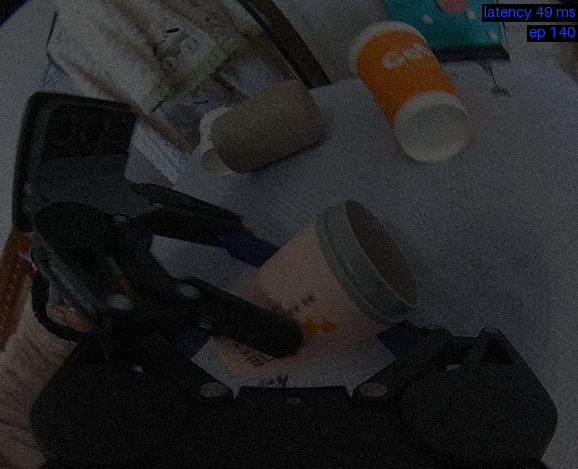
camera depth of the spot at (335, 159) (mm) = 242
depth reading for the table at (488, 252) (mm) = 133
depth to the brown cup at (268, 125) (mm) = 238
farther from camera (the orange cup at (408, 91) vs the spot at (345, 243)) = orange cup at (408, 91)
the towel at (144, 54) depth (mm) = 452
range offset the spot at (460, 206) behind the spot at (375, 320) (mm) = 61
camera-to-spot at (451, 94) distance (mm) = 136
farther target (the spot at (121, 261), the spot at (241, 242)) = spot at (241, 242)
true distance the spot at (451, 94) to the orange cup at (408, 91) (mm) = 31
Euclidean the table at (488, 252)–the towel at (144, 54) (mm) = 761
